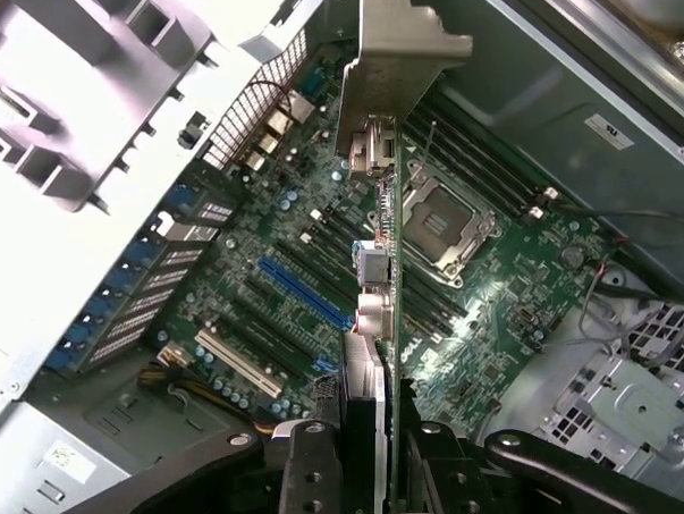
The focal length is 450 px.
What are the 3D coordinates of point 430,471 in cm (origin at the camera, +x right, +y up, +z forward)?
(1.8, -4.5, 9.1)

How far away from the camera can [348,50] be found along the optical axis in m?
0.376

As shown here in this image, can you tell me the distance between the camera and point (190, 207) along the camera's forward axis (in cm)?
27.2

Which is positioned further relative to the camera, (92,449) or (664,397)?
(664,397)

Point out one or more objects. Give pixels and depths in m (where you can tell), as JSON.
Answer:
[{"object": "gpu", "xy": [385, 272]}, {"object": "motherboard", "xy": [248, 232], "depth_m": 0.382}]

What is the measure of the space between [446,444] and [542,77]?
24.7 centimetres

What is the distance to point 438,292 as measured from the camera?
0.386 meters

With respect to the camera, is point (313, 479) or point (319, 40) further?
point (319, 40)

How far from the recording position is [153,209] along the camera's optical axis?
234 mm

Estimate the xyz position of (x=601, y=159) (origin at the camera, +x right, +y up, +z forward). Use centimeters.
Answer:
(18.2, 6.8, 31.3)

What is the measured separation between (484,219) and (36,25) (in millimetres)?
422

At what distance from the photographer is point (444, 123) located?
1.250 ft

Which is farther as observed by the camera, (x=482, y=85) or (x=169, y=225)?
(x=482, y=85)

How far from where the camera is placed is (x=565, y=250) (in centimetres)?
38.9

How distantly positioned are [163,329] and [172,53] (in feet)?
0.771

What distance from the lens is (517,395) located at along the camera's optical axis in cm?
39.6

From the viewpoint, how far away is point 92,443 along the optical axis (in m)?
0.245

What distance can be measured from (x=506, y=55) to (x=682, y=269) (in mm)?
246
